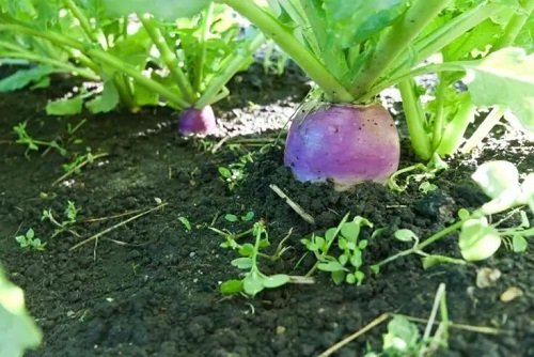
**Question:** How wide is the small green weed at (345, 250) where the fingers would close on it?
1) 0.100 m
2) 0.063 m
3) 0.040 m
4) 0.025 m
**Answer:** 3

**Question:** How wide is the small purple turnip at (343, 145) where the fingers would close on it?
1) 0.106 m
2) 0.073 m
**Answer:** 2

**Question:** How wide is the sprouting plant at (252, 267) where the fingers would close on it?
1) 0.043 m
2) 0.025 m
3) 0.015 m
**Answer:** 1

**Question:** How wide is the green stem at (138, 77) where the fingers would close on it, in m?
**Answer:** 0.008 m

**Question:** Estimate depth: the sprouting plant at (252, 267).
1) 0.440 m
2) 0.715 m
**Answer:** 2

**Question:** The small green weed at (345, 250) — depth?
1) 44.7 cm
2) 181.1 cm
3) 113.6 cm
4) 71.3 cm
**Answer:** 4

